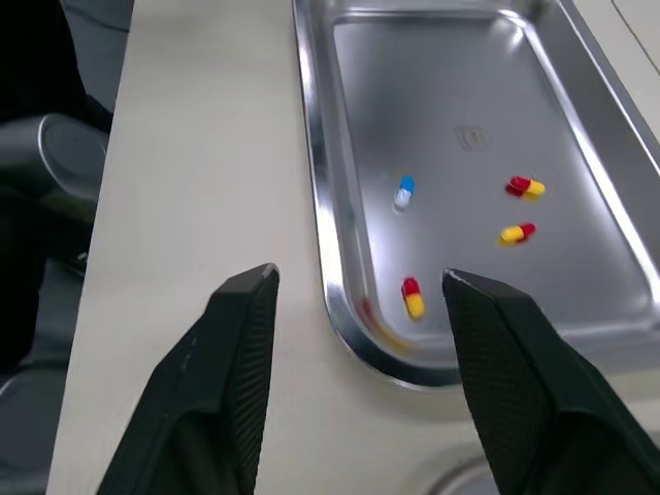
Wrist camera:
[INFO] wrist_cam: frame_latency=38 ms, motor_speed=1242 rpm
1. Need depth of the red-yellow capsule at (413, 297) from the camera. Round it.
Somewhere near 21 cm.
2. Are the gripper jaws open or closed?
Open
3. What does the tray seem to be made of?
Shiny metal, perhaps stainless steel
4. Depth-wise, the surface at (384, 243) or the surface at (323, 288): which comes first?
The surface at (323, 288), it seems.
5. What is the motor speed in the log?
1242 rpm
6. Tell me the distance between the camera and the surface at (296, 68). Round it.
29 cm or so.
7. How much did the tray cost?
I can't tell the tray's price from the photo.
